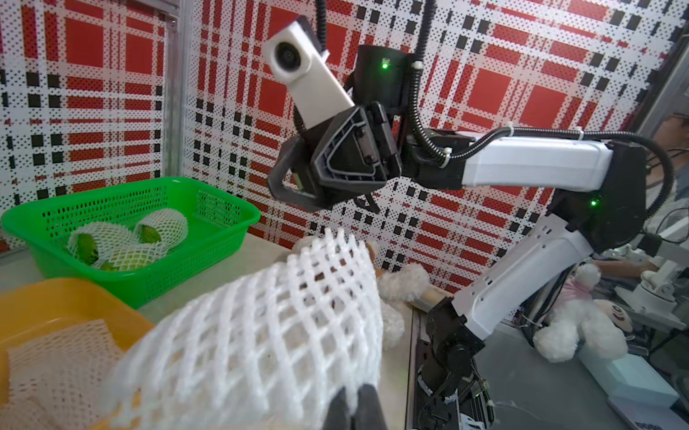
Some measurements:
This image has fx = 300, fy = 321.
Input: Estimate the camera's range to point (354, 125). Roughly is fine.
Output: approximately 24 centimetres
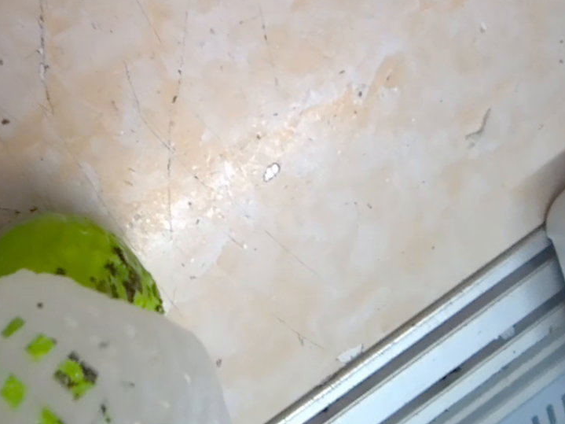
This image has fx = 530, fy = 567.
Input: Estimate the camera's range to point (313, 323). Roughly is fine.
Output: approximately 26 centimetres
